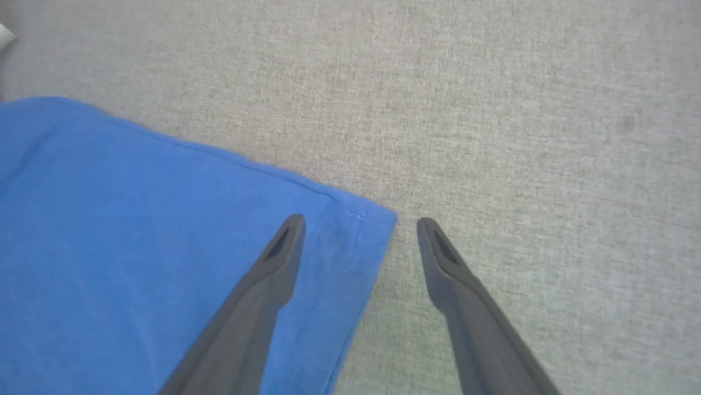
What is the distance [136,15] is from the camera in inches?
6.08

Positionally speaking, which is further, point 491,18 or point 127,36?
point 127,36

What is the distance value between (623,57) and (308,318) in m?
0.180

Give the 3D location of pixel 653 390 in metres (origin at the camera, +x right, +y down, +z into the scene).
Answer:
(0.120, 0.077, 0.103)

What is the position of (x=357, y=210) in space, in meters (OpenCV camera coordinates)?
(0.003, 0.006, 0.124)

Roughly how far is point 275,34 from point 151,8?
0.079 m

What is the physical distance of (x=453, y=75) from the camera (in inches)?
5.00

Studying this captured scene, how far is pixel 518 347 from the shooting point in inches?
2.37

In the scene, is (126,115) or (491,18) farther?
(126,115)

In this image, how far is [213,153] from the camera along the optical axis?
13.6cm

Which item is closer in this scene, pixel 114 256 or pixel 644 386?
pixel 644 386

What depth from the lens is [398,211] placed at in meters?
0.123

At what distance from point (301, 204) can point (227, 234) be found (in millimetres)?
37

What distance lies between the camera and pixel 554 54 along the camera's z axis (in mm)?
122

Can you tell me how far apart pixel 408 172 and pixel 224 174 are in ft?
0.278

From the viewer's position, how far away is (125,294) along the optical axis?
133 millimetres

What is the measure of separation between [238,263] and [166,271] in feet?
0.126

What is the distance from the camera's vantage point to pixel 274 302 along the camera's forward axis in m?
0.079

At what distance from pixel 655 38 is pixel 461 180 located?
0.109m

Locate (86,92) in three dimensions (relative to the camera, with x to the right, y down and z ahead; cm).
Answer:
(-14.9, -5.9, 15.3)

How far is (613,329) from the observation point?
107 mm
